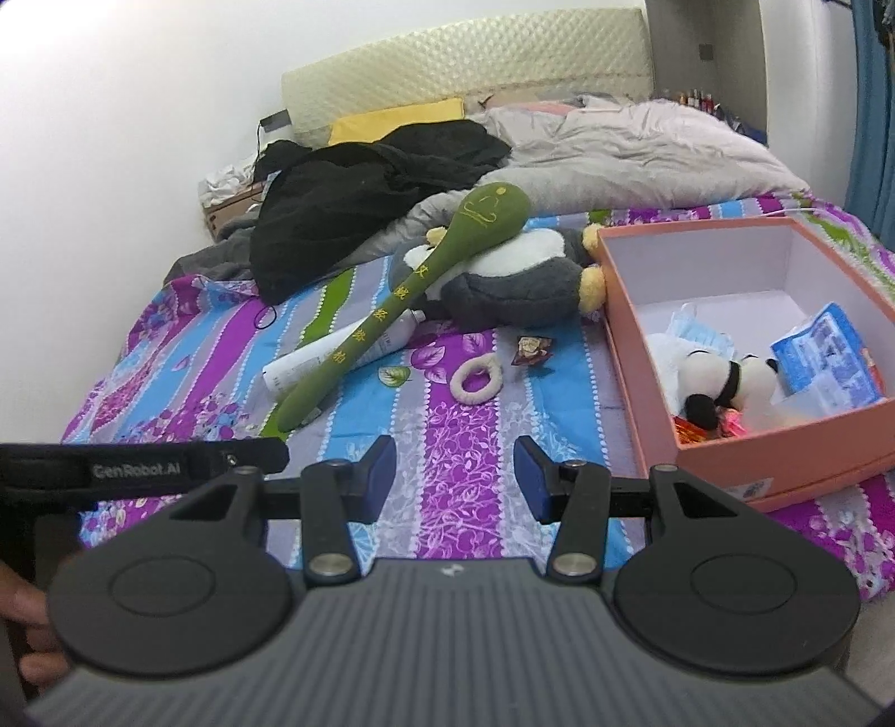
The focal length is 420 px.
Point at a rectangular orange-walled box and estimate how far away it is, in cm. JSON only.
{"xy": [756, 278], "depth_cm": 47.1}
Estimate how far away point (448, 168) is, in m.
0.791
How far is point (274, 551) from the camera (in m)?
0.347
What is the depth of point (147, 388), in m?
0.621
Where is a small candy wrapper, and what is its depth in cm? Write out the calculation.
Position in the image: (532, 349)
Endpoints: (517, 350), (550, 353)
Apparent size = √((550 - 517)² + (353 - 350)²) = 33 px
Actual size ≈ 4.0 cm
Depth = focal length × actual size / apparent size = 420 × 4.0 / 33 = 50.9 cm
